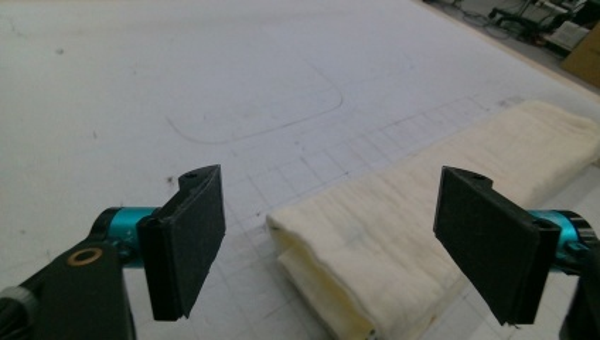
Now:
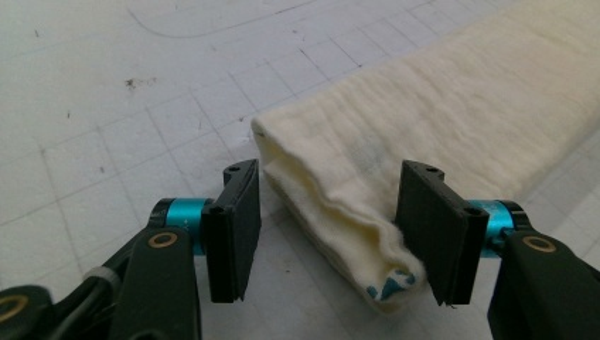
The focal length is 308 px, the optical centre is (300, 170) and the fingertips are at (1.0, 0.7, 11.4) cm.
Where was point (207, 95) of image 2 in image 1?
[231, 193]
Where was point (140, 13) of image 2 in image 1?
[176, 121]
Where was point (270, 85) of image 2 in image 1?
[279, 186]
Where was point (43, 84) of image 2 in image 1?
[100, 178]
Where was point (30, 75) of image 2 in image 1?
[90, 171]
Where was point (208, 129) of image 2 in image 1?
[233, 222]
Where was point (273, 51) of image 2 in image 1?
[281, 158]
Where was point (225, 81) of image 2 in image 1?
[245, 182]
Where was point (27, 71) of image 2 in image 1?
[87, 167]
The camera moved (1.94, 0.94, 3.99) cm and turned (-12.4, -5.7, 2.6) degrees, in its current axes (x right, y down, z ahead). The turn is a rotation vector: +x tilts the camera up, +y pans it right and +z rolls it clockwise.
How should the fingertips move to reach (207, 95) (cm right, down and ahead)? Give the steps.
Match in image 1: (231, 193)
Lens distortion: small
Without the rotation = (231, 193) rotated by (12.4, 5.7, -2.6) degrees = (262, 129)
Parallax in x = 262 - 207 = 55 px
Pixels from centre = 262 - 300 = -38 px
Depth = (focal length * move right - pixels from centre * move ahead) / parallax = (308 * 1.94 - (-38) * 3.99) / 55 = (597.52 - (-151.62)) / 55 = 749.14 / 55 = 13.6 cm
Right of the camera = (x - centre x) * depth / focal length = (207 - 300) * 13.6 / 308 = -4.1 cm
Down from the camera = (y - centre y) * depth / focal length = (95 - 170) * 13.6 / 308 = -3.3 cm
From the fingertips = (right, down, depth) - fingertips = (-4.1, -3.3, 13.6) - (1.0, 0.7, 11.4) = (-5.1, -4.0, 2.2) cm
Between the fingers? no
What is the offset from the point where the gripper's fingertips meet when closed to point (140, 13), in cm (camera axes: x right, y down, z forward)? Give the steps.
Match in image 1: (176, 121)
Lens distortion: small
Without the rotation = (176, 121) rotated by (12.4, 5.7, -2.6) degrees = (201, 57)
Parallax in x = 201 - 140 = 61 px
Pixels from centre = 201 - 300 = -99 px
Depth = (focal length * move right - pixels from centre * move ahead) / parallax = (308 * 1.94 - (-99) * 3.99) / 61 = (597.52 - (-395.01)) / 61 = 992.53 / 61 = 16.3 cm
Right of the camera = (x - centre x) * depth / focal length = (140 - 300) * 16.3 / 308 = -8.5 cm
Down from the camera = (y - centre y) * depth / focal length = (13 - 170) * 16.3 / 308 = -8.3 cm
From the fingertips = (right, down, depth) - fingertips = (-8.5, -8.3, 16.3) - (1.0, 0.7, 11.4) = (-9.5, -9.0, 4.9) cm
Between the fingers? no
